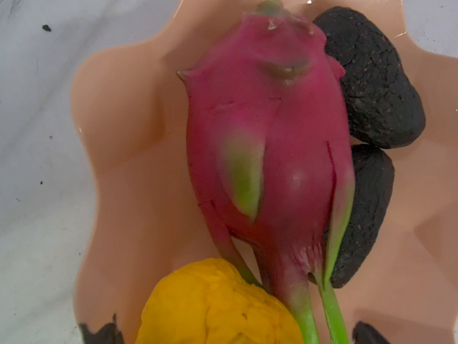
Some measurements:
Question: Which lies at a greater distance from the gripper's fingertips, the peach-pink scalloped bowl near (451,249) or the dragon fruit near (268,150)?
A: the peach-pink scalloped bowl
B: the dragon fruit
Answer: A

Question: To reach the dragon fruit near (268,150), does the blackish bumpy oval fruit near (384,103) need to go left or right, judging by the image?
A: left
B: right
Answer: A

Question: For the blackish bumpy oval fruit near (384,103) to reach the peach-pink scalloped bowl near (451,249), which vertical direction in the image does it need to move?
A: up
B: down
Answer: B

